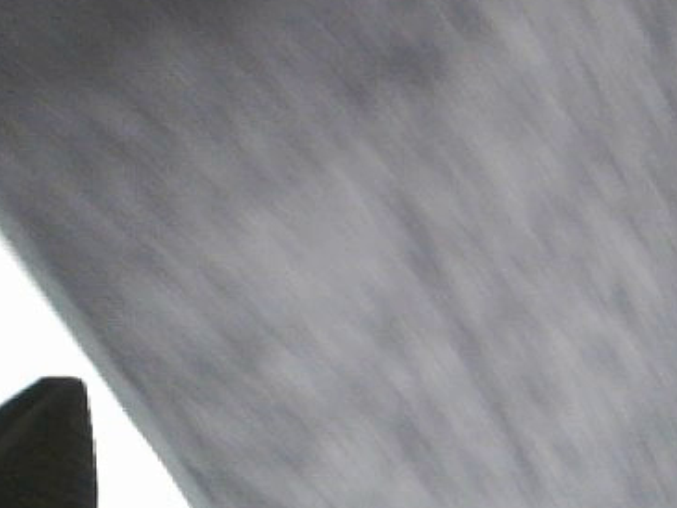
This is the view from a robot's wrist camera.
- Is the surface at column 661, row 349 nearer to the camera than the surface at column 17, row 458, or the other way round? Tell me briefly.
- It's the surface at column 17, row 458.
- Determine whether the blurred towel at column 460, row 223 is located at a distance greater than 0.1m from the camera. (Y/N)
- Y
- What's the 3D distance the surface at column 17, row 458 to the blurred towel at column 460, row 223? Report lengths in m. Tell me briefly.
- It comes to 0.195m.
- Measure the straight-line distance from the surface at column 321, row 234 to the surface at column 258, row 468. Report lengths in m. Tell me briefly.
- It comes to 0.074m.
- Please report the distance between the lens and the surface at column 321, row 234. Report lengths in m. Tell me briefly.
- The surface at column 321, row 234 sits about 0.267m away.
